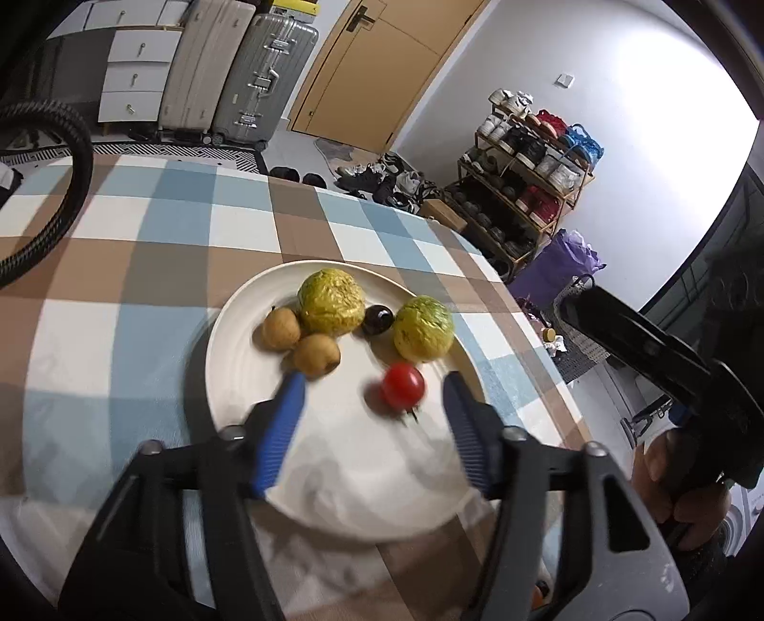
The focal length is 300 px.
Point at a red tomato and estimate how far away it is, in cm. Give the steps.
Pixel: (404, 382)
Endpoints: (393, 408), (413, 366)
Size in pixels = sqrt((413 - 393)^2 + (408 - 366)^2) = 47 px
Actual size: about 3.4 cm
Depth = focal length * actual size / size in pixels = 300 * 3.4 / 47 = 21.7 cm
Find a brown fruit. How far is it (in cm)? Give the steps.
Pixel: (316, 354)
Endpoints: (307, 337), (325, 373)
Size in pixels = sqrt((325 - 307)^2 + (373 - 337)^2) = 40 px
Actual size: about 2.6 cm
Depth = focal length * actual size / size in pixels = 300 * 2.6 / 40 = 19.5 cm
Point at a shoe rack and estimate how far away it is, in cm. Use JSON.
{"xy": [566, 201], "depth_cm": 136.6}
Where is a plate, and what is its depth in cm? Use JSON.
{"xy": [364, 475], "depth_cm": 16.5}
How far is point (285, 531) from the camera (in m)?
0.120
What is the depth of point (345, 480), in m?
0.156
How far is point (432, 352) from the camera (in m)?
0.223
